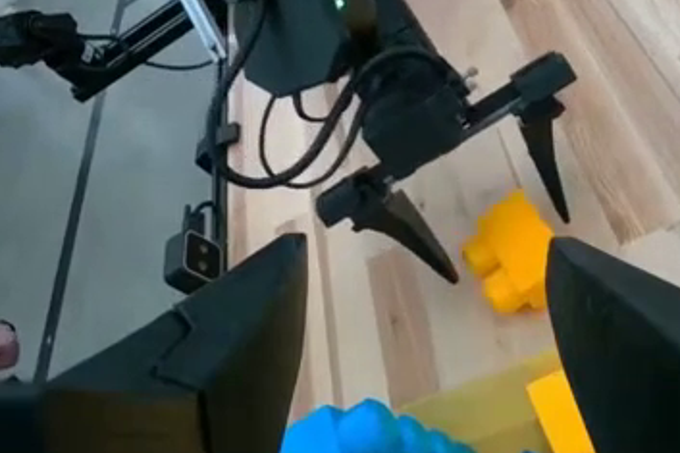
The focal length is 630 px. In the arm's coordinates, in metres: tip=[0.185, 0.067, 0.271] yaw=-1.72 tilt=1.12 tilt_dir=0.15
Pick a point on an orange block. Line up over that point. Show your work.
Orange block: pixel (551, 398)
Spot straight below the gripper: below the picture
Error right in the picture ≈ -0.045 m
Error up in the picture ≈ 0.046 m
Picture right, in the arm's axes = (cos(yaw), sin(yaw)) = (cos(-1.72), sin(-1.72)) = (-0.149, -0.989)
Picture up, in the arm's axes = (-sin(yaw), cos(yaw)) = (0.989, -0.149)
Move = error right · picture right + error up · picture up = -0.045 · (-0.149, -0.989) + 0.046 · (0.989, -0.149) = (0.052, 0.038) m
New position = tip + move = (0.185, 0.067) + (0.052, 0.038) = (0.237, 0.105) m
Distance to move = √(0.052² + 0.038²) = 0.064 m
Lined up before the move (within 0.02 m)? 0.064 ≥ 0.02, so no
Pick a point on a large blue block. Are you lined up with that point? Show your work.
Large blue block: pixel (359, 452)
Spot straight below the gripper: below the picture
Error right in the picture ≈ -0.119 m
Error up in the picture ≈ 0.018 m
Picture right, in the arm's axes = (cos(yaw), sin(yaw)) = (cos(-1.72), sin(-1.72)) = (-0.149, -0.989)
Picture up, in the arm's axes = (-sin(yaw), cos(yaw)) = (0.989, -0.149)
Move = error right · picture right + error up · picture up = -0.119 · (-0.149, -0.989) + 0.018 · (0.989, -0.149) = (0.036, 0.115) m
New position = tip + move = (0.185, 0.067) + (0.036, 0.115) = (0.221, 0.182) m
Distance to move = √(0.036² + 0.115²) = 0.121 m
Lined up (within 0.02 m)? 0.121 ≥ 0.02, so no
